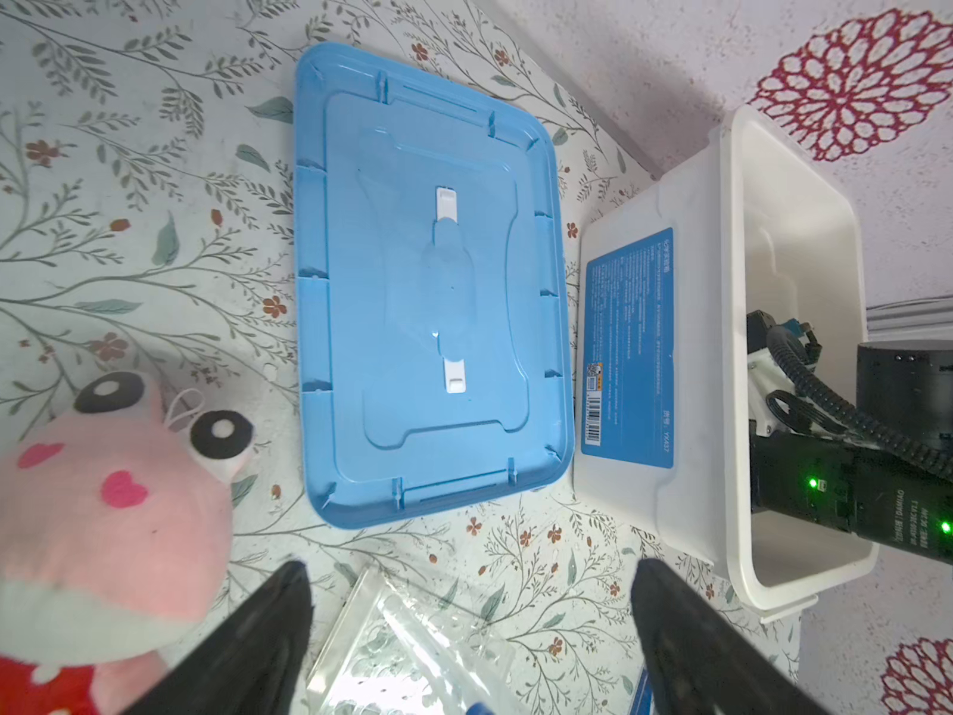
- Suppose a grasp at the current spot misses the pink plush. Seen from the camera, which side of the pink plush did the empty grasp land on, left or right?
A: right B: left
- A
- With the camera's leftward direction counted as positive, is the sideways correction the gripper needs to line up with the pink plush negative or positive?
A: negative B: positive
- B
